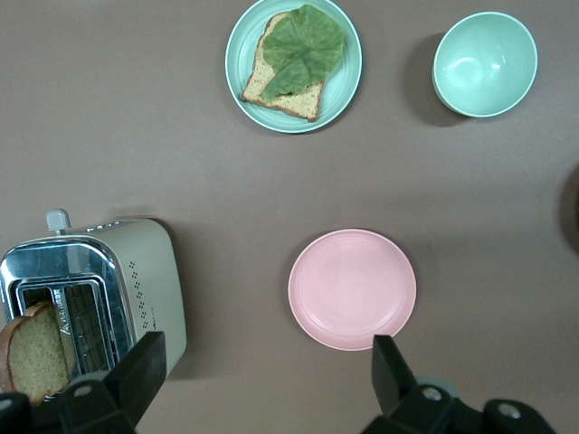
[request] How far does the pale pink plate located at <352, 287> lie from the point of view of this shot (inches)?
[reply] Around 22.3 inches
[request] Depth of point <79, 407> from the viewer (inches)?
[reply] Around 3.9 inches
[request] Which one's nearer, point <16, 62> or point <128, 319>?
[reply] Point <128, 319>
